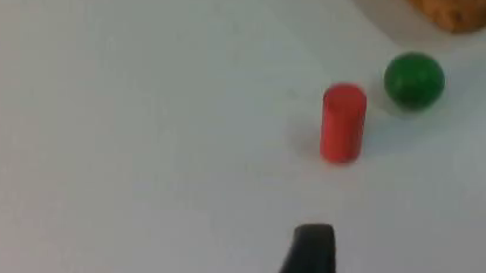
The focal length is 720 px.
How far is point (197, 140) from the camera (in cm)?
51.6
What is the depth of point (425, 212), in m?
0.476
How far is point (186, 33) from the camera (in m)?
0.599
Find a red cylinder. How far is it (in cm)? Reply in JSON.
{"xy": [343, 103], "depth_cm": 46.7}
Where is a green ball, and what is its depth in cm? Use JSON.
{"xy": [413, 76], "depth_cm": 52.1}
